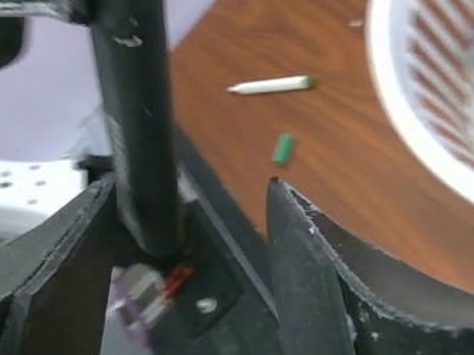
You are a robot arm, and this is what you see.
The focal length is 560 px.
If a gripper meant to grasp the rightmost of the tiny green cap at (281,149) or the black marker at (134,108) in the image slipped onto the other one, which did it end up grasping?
The black marker
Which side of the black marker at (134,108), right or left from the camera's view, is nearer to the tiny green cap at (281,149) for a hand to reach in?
Right
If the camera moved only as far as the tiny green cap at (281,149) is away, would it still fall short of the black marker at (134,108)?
No
